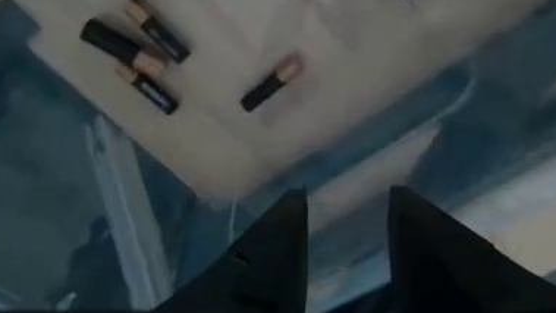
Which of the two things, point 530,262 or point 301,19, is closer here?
point 301,19

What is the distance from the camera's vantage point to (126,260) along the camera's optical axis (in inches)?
11.12

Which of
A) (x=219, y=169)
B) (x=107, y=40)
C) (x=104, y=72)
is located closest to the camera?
(x=107, y=40)

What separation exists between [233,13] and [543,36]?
0.162 meters

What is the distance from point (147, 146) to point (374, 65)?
6.18 inches

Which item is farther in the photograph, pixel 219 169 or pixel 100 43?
pixel 219 169

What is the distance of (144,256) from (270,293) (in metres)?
0.238

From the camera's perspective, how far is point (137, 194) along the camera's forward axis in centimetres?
30.1

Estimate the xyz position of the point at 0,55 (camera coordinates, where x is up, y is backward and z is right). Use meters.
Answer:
(0.061, -0.286, -0.167)

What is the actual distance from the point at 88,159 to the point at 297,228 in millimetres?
260

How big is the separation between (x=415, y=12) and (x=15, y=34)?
0.229 m

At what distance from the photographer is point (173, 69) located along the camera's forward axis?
0.917 feet

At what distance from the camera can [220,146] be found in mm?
310

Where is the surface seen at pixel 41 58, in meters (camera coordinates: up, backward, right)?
(0.059, -0.286, -0.142)

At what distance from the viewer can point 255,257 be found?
0.070 meters

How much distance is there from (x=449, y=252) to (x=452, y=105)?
21.1cm

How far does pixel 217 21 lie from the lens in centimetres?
25.9

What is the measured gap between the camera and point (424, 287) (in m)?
0.079

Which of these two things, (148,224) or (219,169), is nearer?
(148,224)

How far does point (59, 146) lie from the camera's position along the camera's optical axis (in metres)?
0.302

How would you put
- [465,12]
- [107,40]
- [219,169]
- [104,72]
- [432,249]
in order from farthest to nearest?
1. [219,169]
2. [104,72]
3. [107,40]
4. [465,12]
5. [432,249]

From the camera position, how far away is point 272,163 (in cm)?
31.5

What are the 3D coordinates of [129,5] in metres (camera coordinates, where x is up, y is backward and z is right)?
(0.081, -0.253, -0.080)
